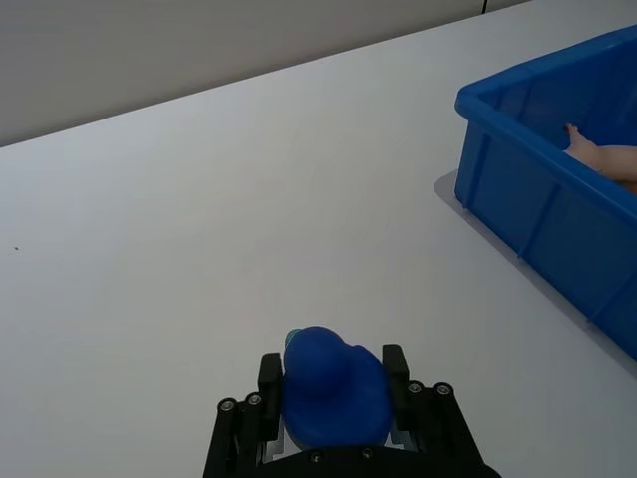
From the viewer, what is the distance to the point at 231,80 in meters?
0.390

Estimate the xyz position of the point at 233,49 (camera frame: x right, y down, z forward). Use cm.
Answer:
(-8.3, -17.7, 37.5)

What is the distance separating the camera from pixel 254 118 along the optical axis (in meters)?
0.334

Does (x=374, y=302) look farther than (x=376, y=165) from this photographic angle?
No

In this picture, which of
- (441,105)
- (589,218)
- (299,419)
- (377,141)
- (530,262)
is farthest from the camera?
(441,105)

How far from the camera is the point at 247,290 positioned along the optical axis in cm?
22.2

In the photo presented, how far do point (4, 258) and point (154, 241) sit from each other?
9.3cm

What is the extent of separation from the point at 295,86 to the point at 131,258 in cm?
21.9

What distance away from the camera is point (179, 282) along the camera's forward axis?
227 mm

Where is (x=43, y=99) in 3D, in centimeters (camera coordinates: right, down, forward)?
(-23.7, -11.5, 33.3)

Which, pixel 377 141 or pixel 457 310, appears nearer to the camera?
pixel 457 310

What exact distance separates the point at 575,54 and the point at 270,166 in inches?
8.10

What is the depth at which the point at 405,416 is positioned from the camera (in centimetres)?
14.3

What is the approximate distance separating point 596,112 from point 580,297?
5.98 inches

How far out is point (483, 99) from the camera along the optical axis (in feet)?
0.690

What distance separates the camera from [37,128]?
34.3 centimetres

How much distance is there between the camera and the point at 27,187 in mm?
287

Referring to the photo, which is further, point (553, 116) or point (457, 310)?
point (553, 116)

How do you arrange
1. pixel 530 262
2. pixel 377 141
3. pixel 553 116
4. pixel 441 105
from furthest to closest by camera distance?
pixel 441 105
pixel 377 141
pixel 553 116
pixel 530 262

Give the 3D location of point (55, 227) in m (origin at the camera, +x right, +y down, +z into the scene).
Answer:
(-0.176, -0.004, 0.259)

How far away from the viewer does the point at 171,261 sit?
0.237 meters

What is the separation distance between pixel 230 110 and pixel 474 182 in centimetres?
21.8

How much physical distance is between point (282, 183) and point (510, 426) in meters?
0.196
